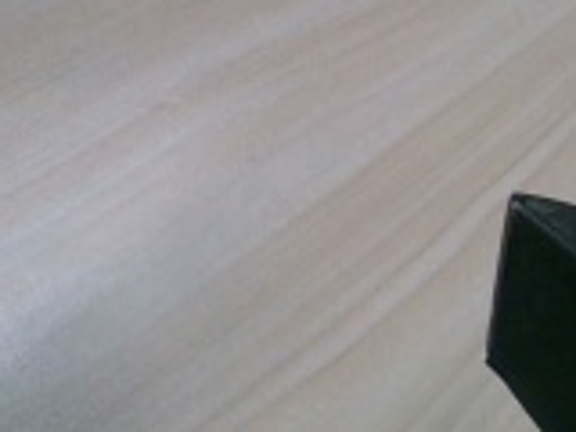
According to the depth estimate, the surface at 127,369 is 14.2 cm from the camera.
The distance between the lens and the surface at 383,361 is 16.3 cm.
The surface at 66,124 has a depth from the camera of 16.1 cm.
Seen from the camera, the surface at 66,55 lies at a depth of 16.9 cm.
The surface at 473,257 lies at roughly 18.4 cm from the camera.
